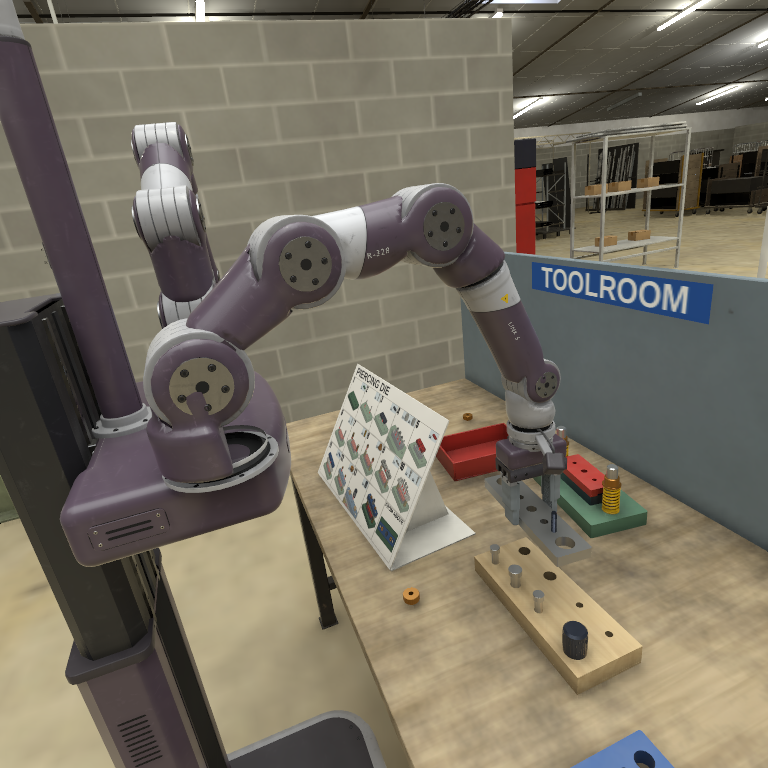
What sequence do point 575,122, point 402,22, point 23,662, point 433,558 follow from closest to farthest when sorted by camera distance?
1. point 433,558
2. point 23,662
3. point 402,22
4. point 575,122

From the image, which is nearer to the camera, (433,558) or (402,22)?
(433,558)

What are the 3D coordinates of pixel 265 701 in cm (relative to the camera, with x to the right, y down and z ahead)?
(-37.6, 100.8, 157.8)

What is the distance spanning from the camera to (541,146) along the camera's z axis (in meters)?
19.184

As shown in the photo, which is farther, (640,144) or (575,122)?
(640,144)

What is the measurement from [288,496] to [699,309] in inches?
87.43

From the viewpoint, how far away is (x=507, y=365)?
2.212 ft

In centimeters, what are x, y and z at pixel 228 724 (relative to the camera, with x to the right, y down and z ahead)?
(-47.6, 104.2, 152.1)

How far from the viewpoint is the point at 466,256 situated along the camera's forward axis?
57.7 centimetres

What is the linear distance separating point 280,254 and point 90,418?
0.397 m

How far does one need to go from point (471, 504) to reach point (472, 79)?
307.1 cm

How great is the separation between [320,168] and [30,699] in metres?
2.844

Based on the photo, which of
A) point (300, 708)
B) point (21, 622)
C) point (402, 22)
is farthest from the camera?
point (402, 22)

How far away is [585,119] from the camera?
62.458 ft

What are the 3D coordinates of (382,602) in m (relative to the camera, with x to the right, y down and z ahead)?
(-0.003, 0.376, 0.855)

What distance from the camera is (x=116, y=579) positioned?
664 mm

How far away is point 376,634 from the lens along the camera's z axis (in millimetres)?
794

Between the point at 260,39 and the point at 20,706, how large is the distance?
3.187m

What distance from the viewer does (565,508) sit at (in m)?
1.021

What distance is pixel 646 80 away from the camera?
15.372 meters

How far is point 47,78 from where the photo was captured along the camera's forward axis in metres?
2.447

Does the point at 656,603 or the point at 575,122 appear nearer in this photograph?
the point at 656,603

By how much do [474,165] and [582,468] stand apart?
2.846m
